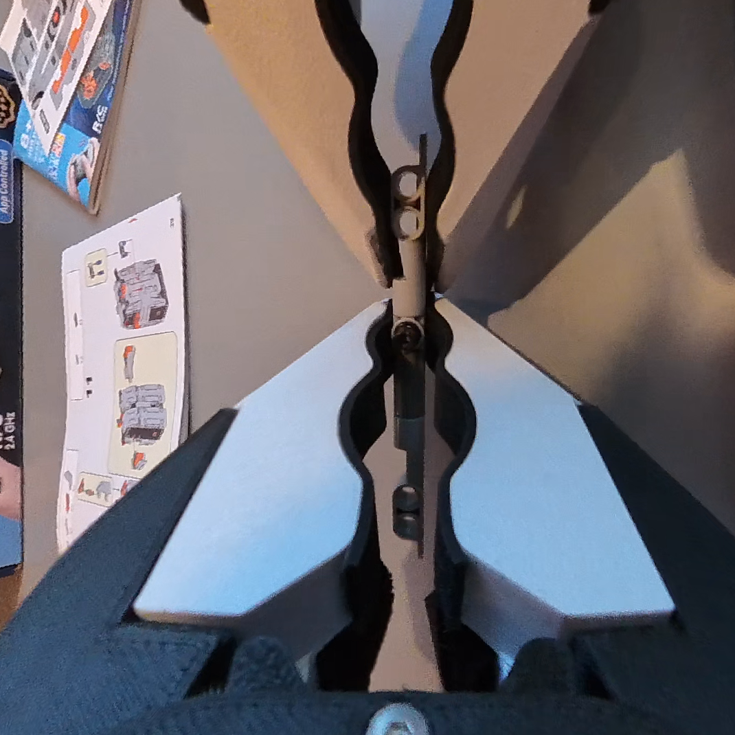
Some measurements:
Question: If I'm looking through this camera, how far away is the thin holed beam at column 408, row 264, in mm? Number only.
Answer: 119

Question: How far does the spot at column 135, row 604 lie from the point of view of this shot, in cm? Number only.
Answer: 6.9

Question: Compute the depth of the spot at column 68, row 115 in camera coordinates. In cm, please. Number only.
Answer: 31.6

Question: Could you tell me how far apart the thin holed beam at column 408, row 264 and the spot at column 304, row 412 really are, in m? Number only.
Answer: 0.042

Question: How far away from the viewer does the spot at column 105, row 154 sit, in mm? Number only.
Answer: 295

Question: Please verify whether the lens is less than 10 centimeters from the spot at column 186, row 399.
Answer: nope

